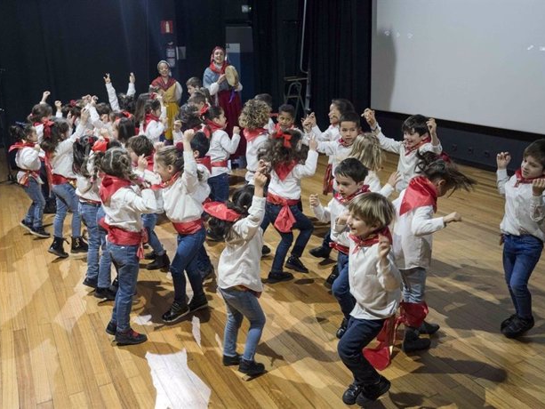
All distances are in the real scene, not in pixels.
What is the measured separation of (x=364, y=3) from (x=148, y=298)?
257 inches

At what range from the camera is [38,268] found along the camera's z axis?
4.29 m

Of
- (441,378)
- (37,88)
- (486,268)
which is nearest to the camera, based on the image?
(441,378)

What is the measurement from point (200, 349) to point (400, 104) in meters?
6.10

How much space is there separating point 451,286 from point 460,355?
90cm

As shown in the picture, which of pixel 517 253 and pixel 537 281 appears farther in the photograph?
pixel 537 281

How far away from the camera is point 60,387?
275 cm

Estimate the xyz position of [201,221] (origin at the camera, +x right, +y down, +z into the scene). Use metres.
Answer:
(-0.45, 0.11, 3.23)

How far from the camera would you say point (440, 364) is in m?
2.82

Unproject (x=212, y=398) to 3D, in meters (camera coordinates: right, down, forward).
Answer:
(-0.30, 0.99, 2.60)

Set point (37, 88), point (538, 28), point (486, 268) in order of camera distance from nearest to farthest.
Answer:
point (486, 268) → point (538, 28) → point (37, 88)

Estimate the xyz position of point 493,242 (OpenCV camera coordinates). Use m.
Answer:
(1.96, 0.33, 4.50)

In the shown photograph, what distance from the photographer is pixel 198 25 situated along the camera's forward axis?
346 inches

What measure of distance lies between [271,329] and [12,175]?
549 cm

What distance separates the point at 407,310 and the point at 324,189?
4.43ft

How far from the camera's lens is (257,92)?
9.58 meters

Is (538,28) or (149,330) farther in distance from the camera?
(538,28)

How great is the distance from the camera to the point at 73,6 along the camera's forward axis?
8574mm

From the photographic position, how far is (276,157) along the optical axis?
363 centimetres

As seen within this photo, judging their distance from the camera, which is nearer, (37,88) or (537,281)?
(537,281)

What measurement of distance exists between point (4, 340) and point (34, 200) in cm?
206

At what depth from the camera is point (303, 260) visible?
4.22 meters

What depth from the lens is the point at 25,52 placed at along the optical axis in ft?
27.2
